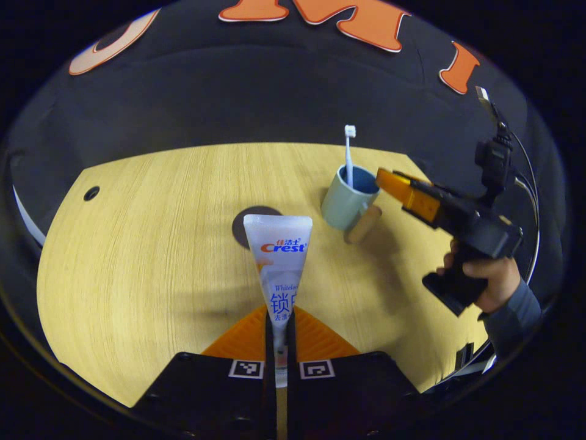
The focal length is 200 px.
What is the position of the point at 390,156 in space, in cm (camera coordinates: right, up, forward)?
(33.2, 24.3, 57.1)

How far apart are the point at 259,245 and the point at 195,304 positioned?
0.719 ft

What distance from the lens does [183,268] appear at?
264mm

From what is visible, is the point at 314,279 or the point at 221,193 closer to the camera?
the point at 314,279

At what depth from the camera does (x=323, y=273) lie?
0.30 m

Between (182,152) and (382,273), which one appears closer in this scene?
(382,273)

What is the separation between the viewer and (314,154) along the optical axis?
485 mm

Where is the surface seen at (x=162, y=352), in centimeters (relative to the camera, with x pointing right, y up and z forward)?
(-18.7, -22.4, 17.3)

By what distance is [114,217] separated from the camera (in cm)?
28.0

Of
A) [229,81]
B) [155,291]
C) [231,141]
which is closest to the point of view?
[155,291]

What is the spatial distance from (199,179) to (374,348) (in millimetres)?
498

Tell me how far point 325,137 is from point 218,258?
44.5cm

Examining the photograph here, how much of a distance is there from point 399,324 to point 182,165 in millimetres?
593

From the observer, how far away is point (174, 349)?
0.18 meters

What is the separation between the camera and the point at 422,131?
1.603 feet

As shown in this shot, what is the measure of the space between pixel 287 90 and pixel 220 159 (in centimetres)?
23.9

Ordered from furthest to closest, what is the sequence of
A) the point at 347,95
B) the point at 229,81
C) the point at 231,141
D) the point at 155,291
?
the point at 231,141 > the point at 347,95 > the point at 229,81 > the point at 155,291

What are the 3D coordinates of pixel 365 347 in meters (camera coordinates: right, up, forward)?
(0.123, -0.230, 0.235)

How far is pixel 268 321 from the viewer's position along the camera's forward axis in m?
0.11

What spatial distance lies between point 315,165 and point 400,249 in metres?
0.29

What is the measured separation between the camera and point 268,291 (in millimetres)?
108

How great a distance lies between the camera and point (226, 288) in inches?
10.24

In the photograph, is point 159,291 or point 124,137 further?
point 124,137
